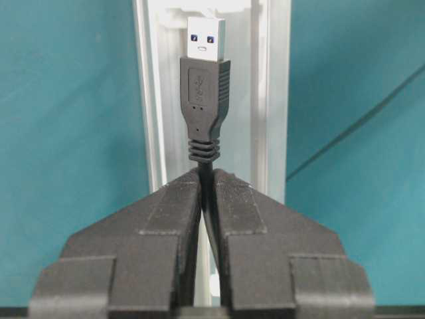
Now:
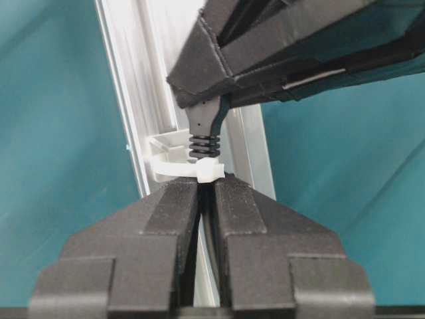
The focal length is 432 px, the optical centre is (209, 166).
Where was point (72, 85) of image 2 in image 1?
out of view
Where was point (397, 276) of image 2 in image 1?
[384, 200]
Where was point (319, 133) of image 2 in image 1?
[343, 34]
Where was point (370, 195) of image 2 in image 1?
[379, 112]
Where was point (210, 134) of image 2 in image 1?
moved
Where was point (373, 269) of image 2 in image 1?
[364, 189]
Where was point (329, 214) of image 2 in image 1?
[335, 123]
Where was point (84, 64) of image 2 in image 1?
out of view
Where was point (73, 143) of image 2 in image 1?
out of view
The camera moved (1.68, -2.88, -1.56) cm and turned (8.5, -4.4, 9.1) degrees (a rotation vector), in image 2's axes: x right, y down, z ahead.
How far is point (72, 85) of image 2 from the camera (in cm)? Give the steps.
Same point in image 1: out of view, so can't triangulate
Estimated depth ≈ 20.4 cm
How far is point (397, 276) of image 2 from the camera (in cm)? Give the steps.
Same point in image 1: (384, 200)
Lens distortion: small
Without the rotation = (384, 200) rotated by (-8.5, 4.4, -9.1) degrees = (436, 235)
Disparity in y = 235 - 276 = -41 px
Pixels from centre = 235 - 166 = 69 px
Depth = (focal length · move down - pixels from centre · move ahead) / disparity = (432 · (-2.88) - 69 · (-1.56)) / (-41) = (-1244.16 - (-107.64)) / (-41) = -1136.52 / (-41) = 27.7 cm
